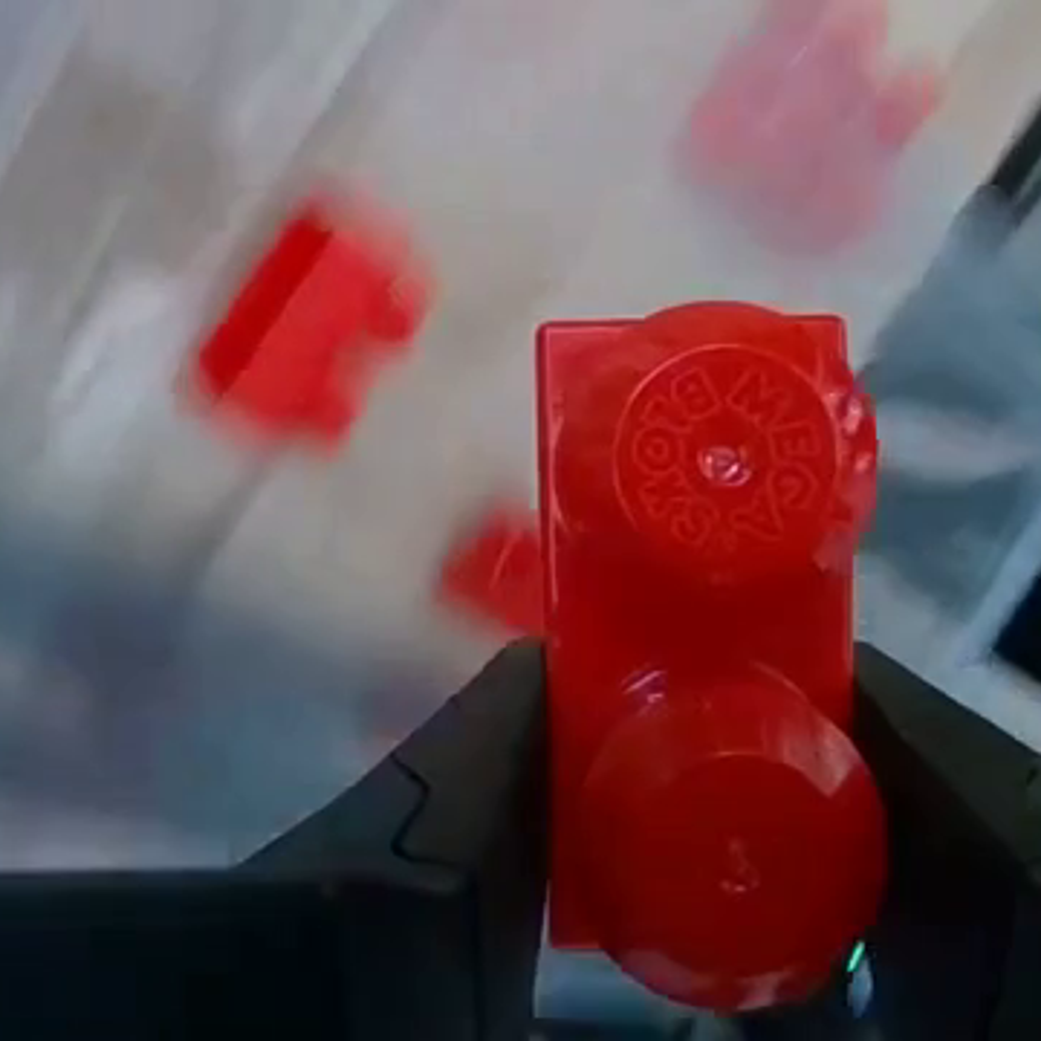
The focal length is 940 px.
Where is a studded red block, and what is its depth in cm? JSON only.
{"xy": [704, 406], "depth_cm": 7.6}
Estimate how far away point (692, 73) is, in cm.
30.8
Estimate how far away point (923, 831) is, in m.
0.075
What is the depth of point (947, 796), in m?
0.071
